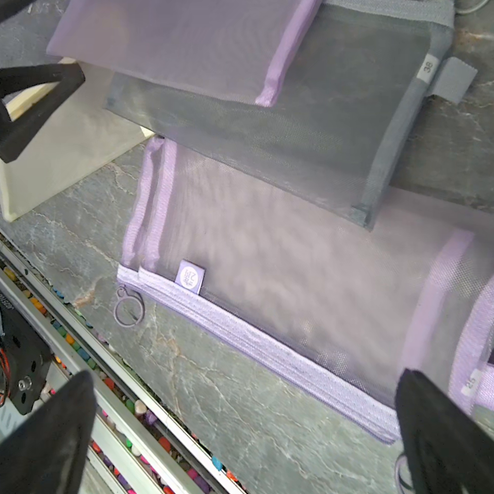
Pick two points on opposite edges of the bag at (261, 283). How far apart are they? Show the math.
Actual span ~ 24.8 cm
Edges: (123, 250), (491, 339)
Span in pixels = sqrt((491 - 123)**2 + (339 - 250)**2) = 379 px
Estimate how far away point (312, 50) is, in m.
0.219
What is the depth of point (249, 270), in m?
0.234
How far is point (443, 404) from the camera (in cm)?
7.8
